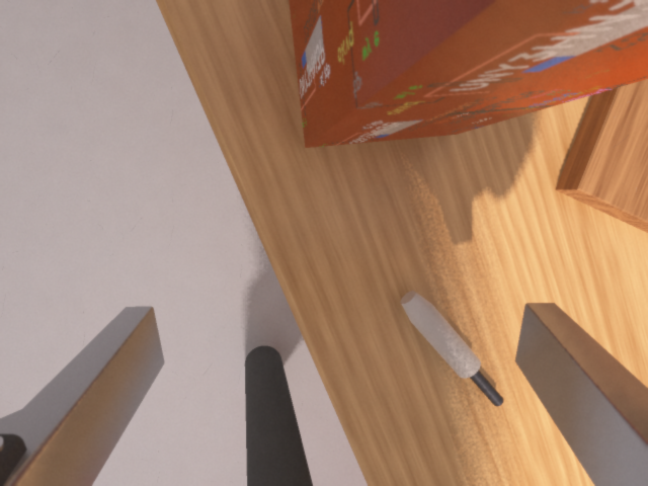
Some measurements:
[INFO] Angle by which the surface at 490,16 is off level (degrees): 90
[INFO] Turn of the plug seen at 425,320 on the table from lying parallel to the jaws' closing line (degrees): 49
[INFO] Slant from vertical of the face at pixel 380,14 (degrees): 0
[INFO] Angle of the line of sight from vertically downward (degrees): 13
